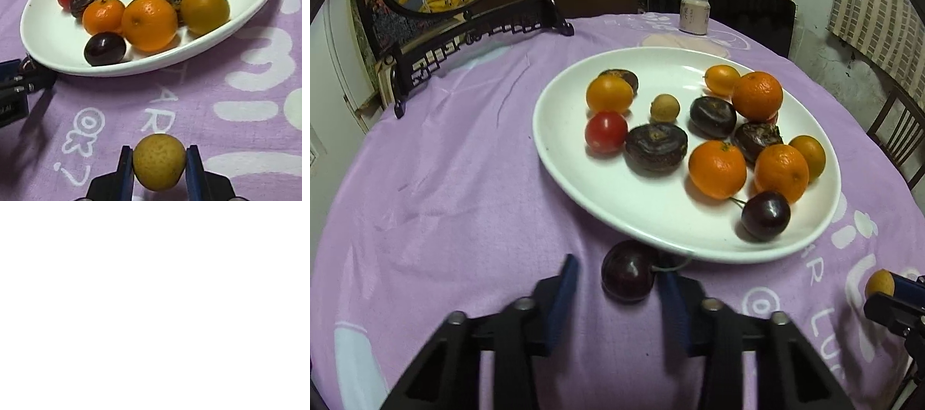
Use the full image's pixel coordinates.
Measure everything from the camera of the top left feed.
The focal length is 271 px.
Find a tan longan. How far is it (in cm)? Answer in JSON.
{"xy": [160, 162], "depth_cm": 10.9}
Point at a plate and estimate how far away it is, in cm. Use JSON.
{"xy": [51, 37], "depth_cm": 24.2}
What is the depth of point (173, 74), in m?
0.193
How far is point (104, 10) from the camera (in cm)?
20.6
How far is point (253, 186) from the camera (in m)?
0.133
